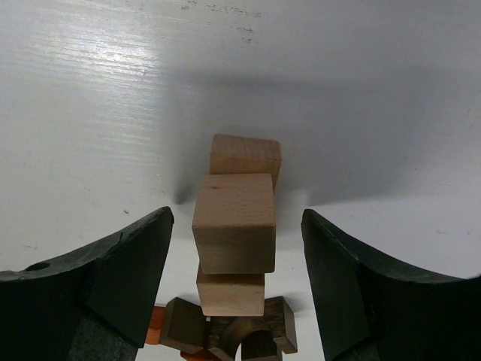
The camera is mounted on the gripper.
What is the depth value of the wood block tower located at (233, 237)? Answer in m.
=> 0.106 metres
